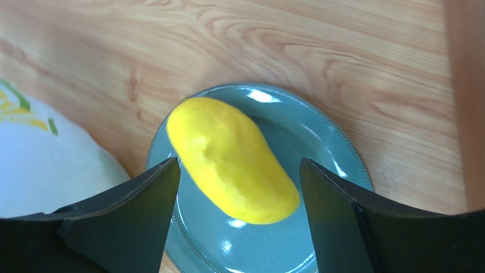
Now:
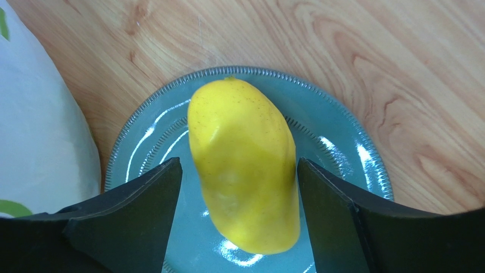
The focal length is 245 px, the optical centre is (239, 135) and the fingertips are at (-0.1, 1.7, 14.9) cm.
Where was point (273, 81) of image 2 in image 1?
[230, 92]
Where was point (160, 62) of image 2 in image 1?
[156, 111]
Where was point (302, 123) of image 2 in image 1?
[266, 117]
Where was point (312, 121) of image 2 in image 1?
[272, 112]
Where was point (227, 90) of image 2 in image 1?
[181, 108]
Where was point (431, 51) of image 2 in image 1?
[339, 13]
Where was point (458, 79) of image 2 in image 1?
[372, 24]
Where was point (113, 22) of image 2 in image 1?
[121, 97]
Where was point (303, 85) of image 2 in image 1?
[248, 86]
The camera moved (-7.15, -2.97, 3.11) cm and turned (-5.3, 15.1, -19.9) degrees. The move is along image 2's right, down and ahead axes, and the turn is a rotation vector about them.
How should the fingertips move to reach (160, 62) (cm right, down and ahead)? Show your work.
In image 1: (156, 111)
Lens distortion: small
With the camera's turn undone = (156, 111) rotated by (5.3, -15.1, 19.9) degrees = (94, 40)
Disparity in x = 94 - 160 = -66 px
Pixels from centre = 94 - 239 = -145 px
Depth = (focal length · move right - pixels from centre · move ahead) / disparity = (245 · (-7.15) - (-145) · 3.11) / (-66) = (-1751.75 - (-450.95)) / (-66) = -1300.8 / (-66) = 19.7 cm
Right of the camera = (x - centre x) · depth / focal length = (160 - 239) · 19.7 / 245 = -6.4 cm
Down from the camera = (y - centre y) · depth / focal length = (62 - 135) · 19.7 / 245 = -5.9 cm
Offset = (right, down, depth) - fingertips = (-6.4, -5.9, 19.7) - (-0.1, 1.7, 14.9) = (-6.3, -7.6, 4.8) cm
Would the fingertips close on that exact spot? no
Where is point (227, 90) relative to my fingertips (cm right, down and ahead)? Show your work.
In image 1: (181, 108)
Lens distortion: small
With the camera's turn undone = (181, 108) rotated by (5.3, -15.1, 19.9) degrees = (125, 49)
Disparity in x = 125 - 227 = -102 px
Pixels from centre = 125 - 239 = -114 px
Depth = (focal length · move right - pixels from centre · move ahead) / disparity = (245 · (-7.15) - (-114) · 3.11) / (-102) = (-1751.75 - (-354.54)) / (-102) = -1397.21 / (-102) = 13.7 cm
Right of the camera = (x - centre x) · depth / focal length = (227 - 239) · 13.7 / 245 = -0.7 cm
Down from the camera = (y - centre y) · depth / focal length = (90 - 135) · 13.7 / 245 = -2.5 cm
Offset = (right, down, depth) - fingertips = (-0.7, -2.5, 13.7) - (-0.1, 1.7, 14.9) = (-0.6, -4.2, -1.2) cm
Would the fingertips close on that exact spot? no
